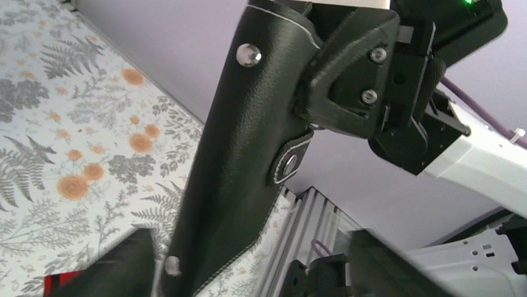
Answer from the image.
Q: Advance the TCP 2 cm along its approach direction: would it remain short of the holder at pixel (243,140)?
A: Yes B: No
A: A
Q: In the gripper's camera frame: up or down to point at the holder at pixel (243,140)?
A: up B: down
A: A
